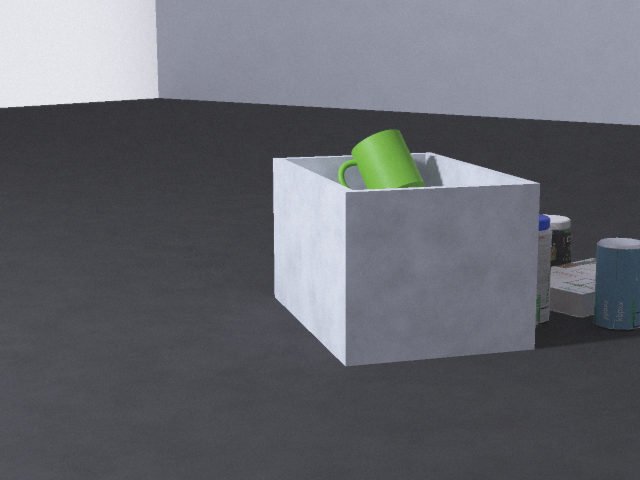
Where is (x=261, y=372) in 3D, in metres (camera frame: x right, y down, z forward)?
(-0.072, 0.163, 1.346)

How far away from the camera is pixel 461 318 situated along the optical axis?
1401mm

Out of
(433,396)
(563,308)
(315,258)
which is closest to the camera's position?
(433,396)

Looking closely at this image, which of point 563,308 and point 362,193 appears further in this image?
point 563,308

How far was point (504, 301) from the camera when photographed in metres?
1.414

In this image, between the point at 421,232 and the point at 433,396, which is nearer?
the point at 433,396

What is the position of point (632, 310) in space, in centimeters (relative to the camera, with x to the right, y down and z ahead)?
(43.2, 9.8, 151.3)

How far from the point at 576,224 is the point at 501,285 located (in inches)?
39.73

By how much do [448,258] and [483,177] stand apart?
0.198 m

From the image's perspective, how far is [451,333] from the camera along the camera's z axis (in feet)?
4.597

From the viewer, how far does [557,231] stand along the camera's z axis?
1.807 m

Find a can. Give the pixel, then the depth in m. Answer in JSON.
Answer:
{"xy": [617, 285], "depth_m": 1.507}

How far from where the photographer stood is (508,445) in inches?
43.54

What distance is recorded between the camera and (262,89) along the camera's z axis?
20.708 ft

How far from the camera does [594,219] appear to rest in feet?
7.947

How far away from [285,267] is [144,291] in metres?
0.264

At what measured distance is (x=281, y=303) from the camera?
5.533ft

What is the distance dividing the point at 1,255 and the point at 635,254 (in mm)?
1174
